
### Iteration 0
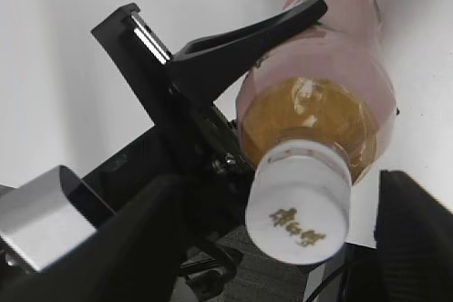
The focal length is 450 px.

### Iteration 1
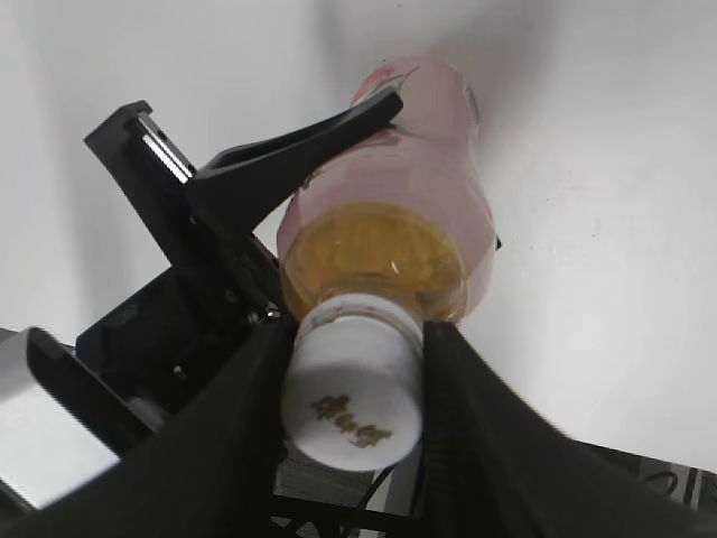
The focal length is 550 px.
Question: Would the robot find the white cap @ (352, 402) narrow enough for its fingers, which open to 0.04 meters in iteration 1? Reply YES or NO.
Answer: YES.

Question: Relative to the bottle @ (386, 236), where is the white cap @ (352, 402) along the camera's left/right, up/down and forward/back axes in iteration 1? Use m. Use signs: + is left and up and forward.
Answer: (0.01, -0.03, -0.04)

